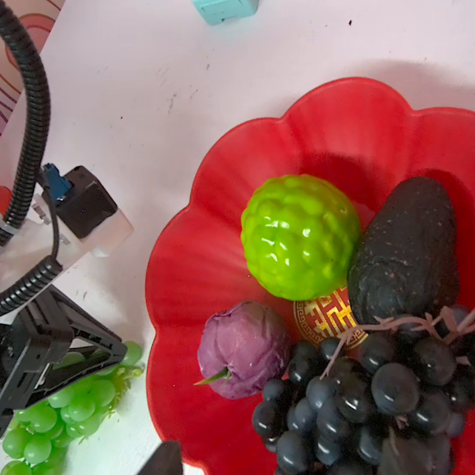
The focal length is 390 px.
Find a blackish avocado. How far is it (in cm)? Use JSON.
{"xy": [403, 276], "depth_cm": 20.2}
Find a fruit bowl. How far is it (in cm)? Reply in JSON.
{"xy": [350, 137], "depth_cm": 26.7}
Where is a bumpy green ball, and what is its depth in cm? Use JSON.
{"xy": [300, 221], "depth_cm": 22.8}
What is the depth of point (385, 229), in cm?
21.9
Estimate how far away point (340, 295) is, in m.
0.269
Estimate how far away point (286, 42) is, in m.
0.357
